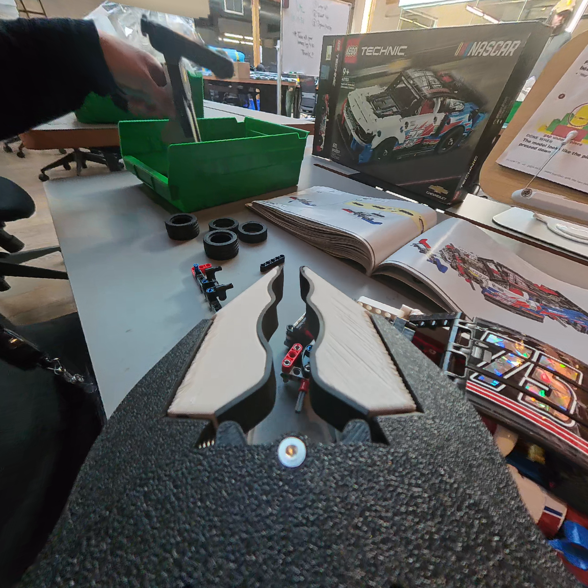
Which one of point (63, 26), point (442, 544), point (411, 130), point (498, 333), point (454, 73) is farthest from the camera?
point (411, 130)

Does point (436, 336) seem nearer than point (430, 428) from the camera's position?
No

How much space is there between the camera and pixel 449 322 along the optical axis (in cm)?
17.2

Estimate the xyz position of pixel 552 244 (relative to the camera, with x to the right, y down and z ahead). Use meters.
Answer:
(0.428, -0.082, 0.409)

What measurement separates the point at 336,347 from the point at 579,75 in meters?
0.558

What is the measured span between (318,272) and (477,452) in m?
0.263

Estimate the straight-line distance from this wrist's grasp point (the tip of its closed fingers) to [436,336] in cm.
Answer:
13.2

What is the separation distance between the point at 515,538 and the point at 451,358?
0.112 metres

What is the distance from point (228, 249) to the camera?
310 millimetres

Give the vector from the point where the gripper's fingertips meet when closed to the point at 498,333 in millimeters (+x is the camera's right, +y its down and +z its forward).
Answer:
(128, 39, 1)

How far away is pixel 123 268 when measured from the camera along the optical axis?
29.2cm

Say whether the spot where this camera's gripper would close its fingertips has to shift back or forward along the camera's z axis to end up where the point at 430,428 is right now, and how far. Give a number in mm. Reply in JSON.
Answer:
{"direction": "back", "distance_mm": 93}

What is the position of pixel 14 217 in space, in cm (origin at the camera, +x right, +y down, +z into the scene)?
(-98.9, -26.9, 87.2)

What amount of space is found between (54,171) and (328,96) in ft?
10.522

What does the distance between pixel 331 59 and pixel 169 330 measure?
755 millimetres

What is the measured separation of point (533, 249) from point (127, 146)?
0.718m

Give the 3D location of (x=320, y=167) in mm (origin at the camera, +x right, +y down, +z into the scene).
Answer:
(74, -346, 678)

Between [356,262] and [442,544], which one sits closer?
[442,544]

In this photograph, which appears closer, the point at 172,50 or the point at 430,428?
the point at 430,428

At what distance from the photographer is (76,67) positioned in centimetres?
33.9

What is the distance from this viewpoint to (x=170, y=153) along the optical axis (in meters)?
0.329

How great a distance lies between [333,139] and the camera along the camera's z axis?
699 millimetres

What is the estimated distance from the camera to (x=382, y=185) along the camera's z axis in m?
0.594

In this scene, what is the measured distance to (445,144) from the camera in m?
0.483

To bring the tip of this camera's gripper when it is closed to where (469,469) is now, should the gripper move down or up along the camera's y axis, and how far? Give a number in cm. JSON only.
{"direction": "down", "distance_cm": 5.2}

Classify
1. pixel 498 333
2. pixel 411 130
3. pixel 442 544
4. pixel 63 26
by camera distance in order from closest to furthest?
pixel 442 544 < pixel 498 333 < pixel 63 26 < pixel 411 130

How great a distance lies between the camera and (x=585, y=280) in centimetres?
33.4
